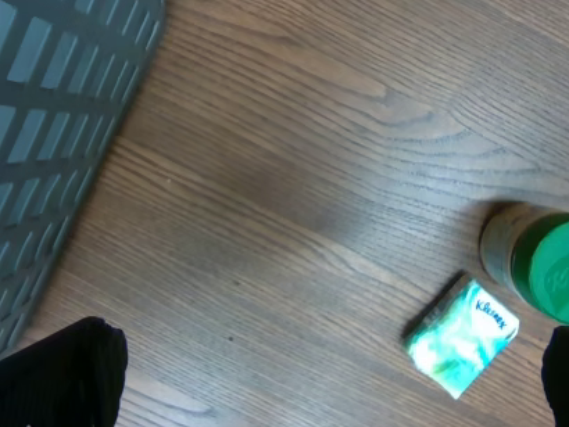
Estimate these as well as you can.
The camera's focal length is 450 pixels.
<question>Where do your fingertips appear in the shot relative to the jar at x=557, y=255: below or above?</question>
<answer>Below</answer>
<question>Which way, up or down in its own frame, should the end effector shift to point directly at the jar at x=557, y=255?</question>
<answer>Down</answer>
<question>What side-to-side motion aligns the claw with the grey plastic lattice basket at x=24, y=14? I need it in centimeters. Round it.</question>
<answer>11cm to the left</answer>
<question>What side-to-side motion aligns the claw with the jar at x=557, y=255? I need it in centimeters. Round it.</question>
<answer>13cm to the right</answer>
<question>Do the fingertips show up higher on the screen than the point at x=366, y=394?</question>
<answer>Yes</answer>
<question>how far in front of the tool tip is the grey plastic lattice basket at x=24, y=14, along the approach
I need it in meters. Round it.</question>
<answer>Approx. 0.10m</answer>
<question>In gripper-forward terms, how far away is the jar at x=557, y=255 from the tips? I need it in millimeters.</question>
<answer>Approx. 148mm</answer>
